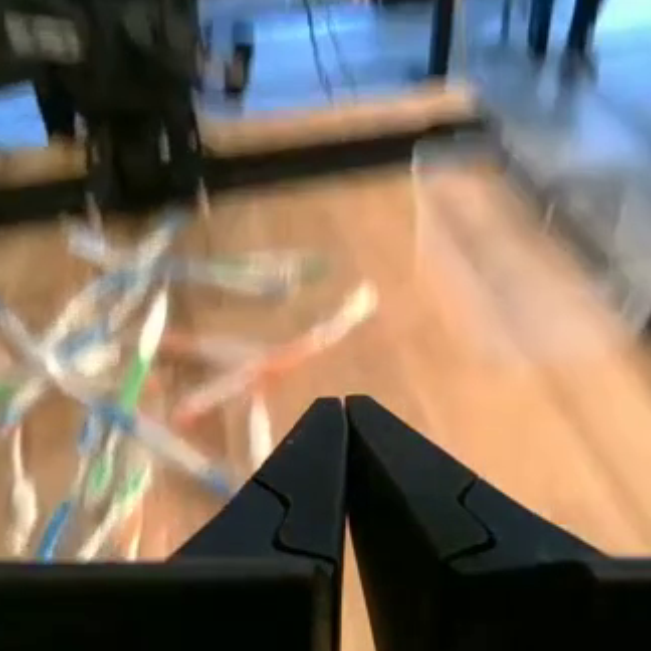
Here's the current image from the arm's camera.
How far in front of the end effector tip, along its axis, is the toothbrushes located at <131, 372>? Round it. Spell it out.

Thirty-two centimetres.

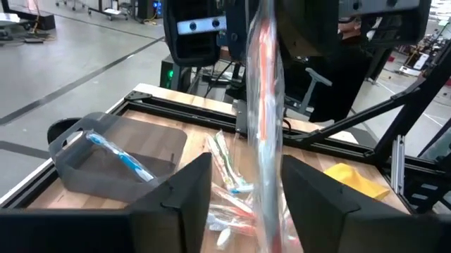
How far in front of the end effector tip, along its axis, is the grey bin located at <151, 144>? Round it. Spell it out.

Thirty-six centimetres.

